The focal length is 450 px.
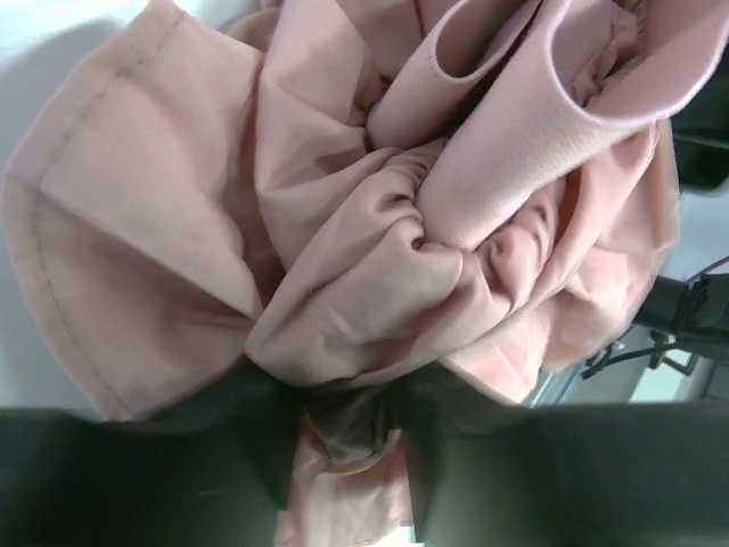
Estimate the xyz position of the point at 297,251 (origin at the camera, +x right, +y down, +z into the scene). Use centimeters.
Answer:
(-1.6, -0.5, 10.7)

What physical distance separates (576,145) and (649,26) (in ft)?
0.124

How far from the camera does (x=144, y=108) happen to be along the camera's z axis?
0.304ft

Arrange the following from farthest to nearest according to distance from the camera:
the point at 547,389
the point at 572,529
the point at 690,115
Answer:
the point at 547,389 → the point at 690,115 → the point at 572,529

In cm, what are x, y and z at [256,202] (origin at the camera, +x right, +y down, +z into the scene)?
(-2.7, -1.8, 11.1)

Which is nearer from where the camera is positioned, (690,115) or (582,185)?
(582,185)

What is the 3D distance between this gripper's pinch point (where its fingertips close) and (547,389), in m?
0.327

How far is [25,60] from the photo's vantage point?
0.080m

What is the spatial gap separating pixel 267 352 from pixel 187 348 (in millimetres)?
22

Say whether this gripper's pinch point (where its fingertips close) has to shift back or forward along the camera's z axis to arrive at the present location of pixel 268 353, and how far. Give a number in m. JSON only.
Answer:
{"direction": "back", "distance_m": 0.050}

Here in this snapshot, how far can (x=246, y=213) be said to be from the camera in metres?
0.111

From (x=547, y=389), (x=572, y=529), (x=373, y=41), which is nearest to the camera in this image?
(x=572, y=529)

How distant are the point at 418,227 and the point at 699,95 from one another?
0.160 metres

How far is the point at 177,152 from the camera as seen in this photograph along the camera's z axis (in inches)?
3.82

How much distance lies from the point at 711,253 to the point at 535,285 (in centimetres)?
82.9

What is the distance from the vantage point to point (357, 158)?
11.1 centimetres

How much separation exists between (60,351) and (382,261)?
0.073 m

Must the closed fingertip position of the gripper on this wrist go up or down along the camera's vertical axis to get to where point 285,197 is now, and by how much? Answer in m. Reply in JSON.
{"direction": "up", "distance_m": 0.034}

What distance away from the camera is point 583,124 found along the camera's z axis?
73mm

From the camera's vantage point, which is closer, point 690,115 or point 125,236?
point 125,236

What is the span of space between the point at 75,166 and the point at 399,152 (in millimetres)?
70

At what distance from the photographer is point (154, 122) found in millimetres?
94

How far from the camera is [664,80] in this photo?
0.079m

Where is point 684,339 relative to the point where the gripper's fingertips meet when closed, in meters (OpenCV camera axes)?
(0.347, 0.056, 0.309)

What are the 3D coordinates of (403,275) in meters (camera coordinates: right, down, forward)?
(0.008, 0.001, 0.090)

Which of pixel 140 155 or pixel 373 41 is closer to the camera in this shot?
pixel 140 155

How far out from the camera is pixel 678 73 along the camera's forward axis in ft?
0.254
